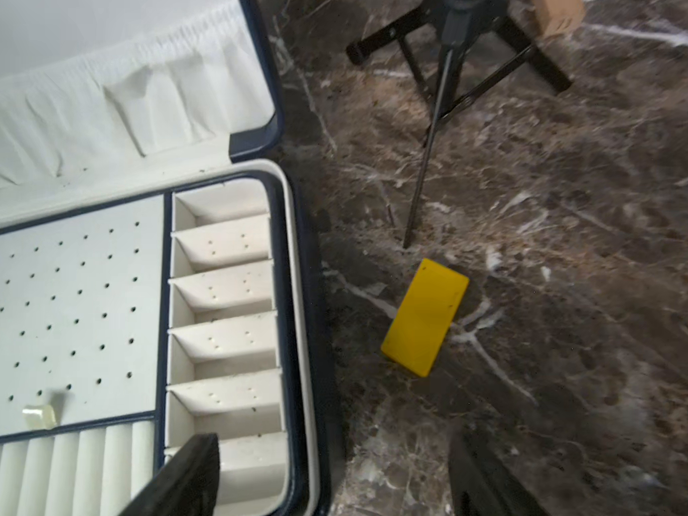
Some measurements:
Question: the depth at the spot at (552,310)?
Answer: 20.3 cm

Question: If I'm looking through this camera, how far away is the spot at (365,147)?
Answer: 25.0 cm

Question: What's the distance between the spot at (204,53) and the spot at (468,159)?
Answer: 17.6 cm

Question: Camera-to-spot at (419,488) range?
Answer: 18.2 cm

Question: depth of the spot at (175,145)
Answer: 17.5 cm

